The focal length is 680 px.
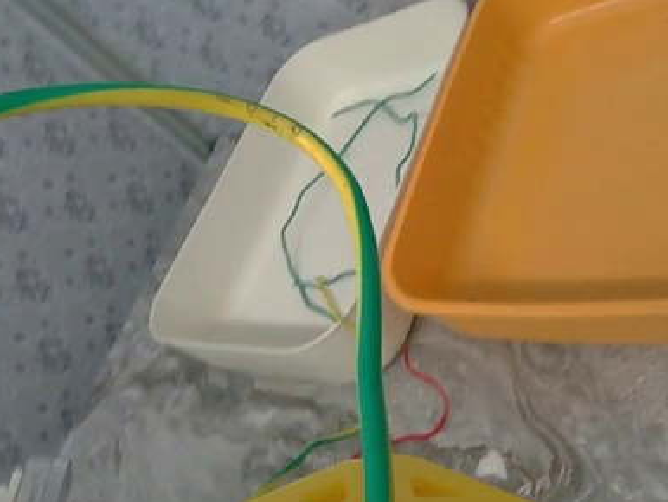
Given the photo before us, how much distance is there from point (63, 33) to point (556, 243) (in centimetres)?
68.7

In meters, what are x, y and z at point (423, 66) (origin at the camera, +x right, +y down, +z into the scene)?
(0.091, -0.187, 0.676)

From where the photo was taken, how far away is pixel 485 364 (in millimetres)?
454

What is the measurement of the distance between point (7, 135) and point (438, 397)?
61.6 cm

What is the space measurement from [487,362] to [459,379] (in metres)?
0.023

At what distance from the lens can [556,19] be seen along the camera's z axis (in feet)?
1.917

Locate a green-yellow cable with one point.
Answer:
[366, 338]

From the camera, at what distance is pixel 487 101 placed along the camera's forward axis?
21.78 inches

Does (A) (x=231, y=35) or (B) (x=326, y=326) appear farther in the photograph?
(A) (x=231, y=35)

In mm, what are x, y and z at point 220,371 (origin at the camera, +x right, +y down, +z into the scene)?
(-105, 112, 641)

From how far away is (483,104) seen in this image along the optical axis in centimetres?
55.1

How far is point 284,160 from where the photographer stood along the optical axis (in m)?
0.739

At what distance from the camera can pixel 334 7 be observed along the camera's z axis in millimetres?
712

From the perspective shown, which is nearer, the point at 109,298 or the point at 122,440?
the point at 122,440

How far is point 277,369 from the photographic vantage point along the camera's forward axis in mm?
531

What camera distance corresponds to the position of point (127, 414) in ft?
2.303

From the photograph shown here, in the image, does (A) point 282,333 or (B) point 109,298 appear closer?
(A) point 282,333

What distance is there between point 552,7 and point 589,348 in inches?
12.79
